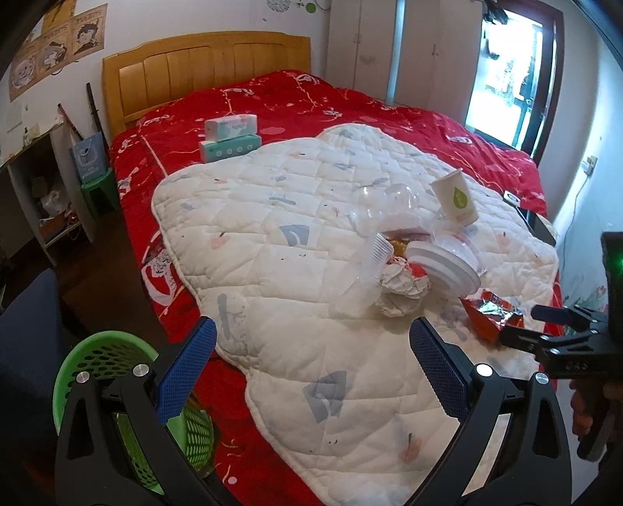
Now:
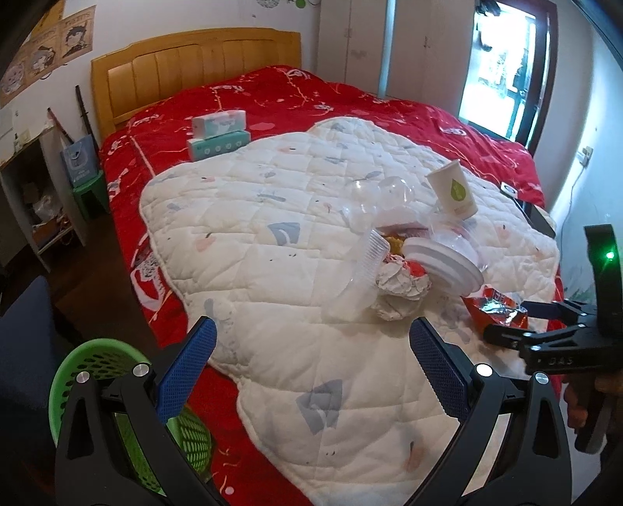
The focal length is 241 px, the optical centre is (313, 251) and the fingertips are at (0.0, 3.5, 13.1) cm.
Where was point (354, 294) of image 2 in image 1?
[359, 293]
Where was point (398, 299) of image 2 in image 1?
[400, 297]
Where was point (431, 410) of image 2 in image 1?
[429, 403]
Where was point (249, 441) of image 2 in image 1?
[256, 429]
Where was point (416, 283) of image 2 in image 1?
[417, 283]
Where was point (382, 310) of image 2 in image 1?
[385, 307]
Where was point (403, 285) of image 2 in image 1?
[405, 285]
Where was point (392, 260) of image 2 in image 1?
[395, 262]
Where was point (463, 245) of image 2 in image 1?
[464, 250]
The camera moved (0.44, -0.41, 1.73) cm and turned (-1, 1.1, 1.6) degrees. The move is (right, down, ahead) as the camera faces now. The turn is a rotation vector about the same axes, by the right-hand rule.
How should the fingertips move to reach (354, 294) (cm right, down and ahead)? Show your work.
Same point in image 1: (359, 293)
Lens distortion: small
With the camera's turn undone = (359, 293) rotated by (1, -1.1, -1.6) degrees = (355, 287)
Disparity in y = 287 - 294 = -7 px, too small to triangulate
Depth by eye ≈ 20.8 cm
Right of the camera = (x - centre x) * depth / focal length = (354 - 313) * 20.8 / 241 = 3.5 cm
Down from the camera = (y - centre y) * depth / focal length = (294 - 251) * 20.8 / 241 = 3.7 cm
Offset = (right, down, depth) - fingertips = (3.5, 3.7, 20.8) - (0.0, 3.5, 13.1) = (3.5, 0.2, 7.7) cm
Would the fingertips close on that exact spot? no
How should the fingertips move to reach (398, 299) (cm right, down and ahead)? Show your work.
Same point in image 1: (400, 297)
Lens distortion: small
With the camera's turn undone = (400, 297) rotated by (1, -1.1, -1.6) degrees = (396, 290)
Disparity in y = 290 - 299 = -9 px, too small to triangulate
Depth by eye ≈ 18.5 cm
Right of the camera ≈ 6.9 cm
Down from the camera ≈ 4.0 cm
Offset = (right, down, depth) - fingertips = (6.9, 4.0, 18.5) - (0.0, 3.5, 13.1) = (6.9, 0.5, 5.4) cm
Would the fingertips close on that exact spot? no
